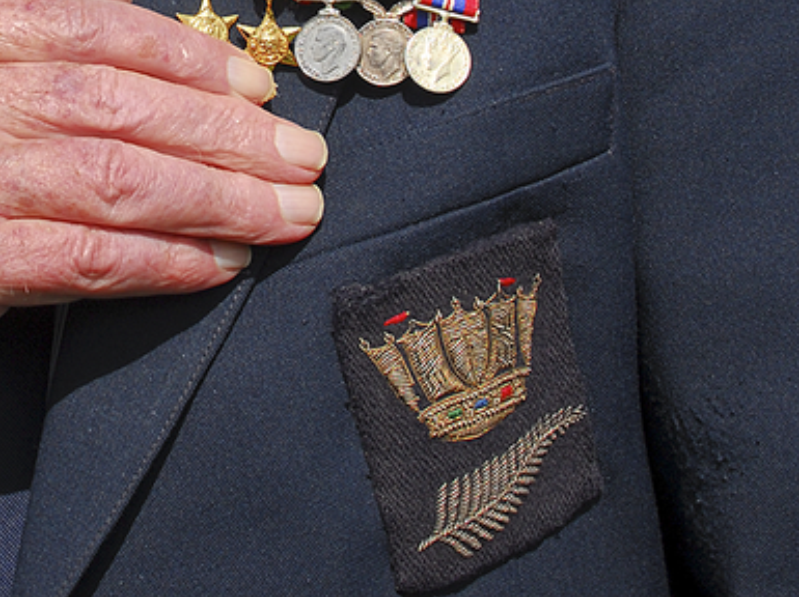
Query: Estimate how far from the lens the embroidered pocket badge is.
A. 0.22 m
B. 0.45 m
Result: B.
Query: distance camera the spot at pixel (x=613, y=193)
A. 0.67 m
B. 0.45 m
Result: B.
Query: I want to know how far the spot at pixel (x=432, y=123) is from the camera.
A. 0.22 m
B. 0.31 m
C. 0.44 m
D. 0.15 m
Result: C.
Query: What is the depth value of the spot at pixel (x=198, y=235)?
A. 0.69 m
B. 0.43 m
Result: B.
